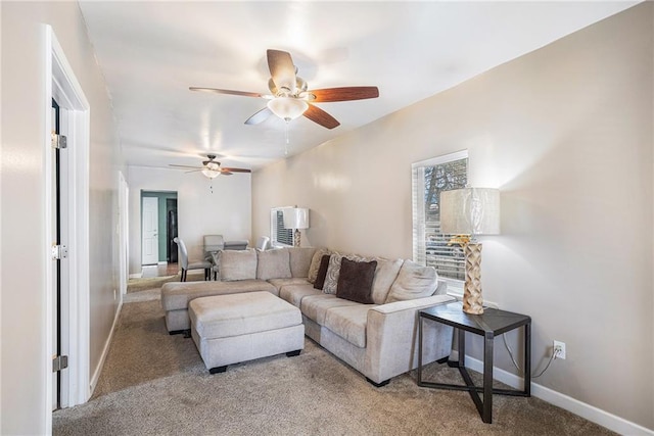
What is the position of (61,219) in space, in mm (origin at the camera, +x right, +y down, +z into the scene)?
(-1716, 7, 2115)

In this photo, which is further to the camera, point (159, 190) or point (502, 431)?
point (159, 190)

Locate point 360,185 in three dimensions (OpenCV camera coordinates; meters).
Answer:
(0.44, -0.44, 4.38)

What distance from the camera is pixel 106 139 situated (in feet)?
10.8

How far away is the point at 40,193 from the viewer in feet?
4.40

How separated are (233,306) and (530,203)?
2634 millimetres

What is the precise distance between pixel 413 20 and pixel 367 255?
9.08ft

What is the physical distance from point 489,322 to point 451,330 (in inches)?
28.5

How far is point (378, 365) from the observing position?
8.16 ft

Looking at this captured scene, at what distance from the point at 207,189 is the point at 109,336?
524cm

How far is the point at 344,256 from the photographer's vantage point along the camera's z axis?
3.97 metres

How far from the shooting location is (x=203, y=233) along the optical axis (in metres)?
8.12

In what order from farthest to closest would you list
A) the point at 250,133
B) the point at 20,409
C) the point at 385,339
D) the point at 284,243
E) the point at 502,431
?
the point at 284,243, the point at 250,133, the point at 385,339, the point at 502,431, the point at 20,409

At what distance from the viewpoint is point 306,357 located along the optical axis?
10.0 ft

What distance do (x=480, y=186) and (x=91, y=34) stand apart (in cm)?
316

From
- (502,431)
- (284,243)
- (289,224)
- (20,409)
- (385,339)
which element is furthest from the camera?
(284,243)

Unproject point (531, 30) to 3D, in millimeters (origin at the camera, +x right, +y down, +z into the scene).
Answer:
(1365, -1252, 2178)

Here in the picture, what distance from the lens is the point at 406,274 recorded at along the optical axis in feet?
10.3

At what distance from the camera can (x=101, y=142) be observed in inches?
116

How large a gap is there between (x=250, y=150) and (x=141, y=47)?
11.3 ft

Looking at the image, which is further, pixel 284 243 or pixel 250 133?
pixel 284 243

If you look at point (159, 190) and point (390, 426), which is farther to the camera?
point (159, 190)

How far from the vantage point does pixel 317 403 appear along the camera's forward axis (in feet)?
7.50
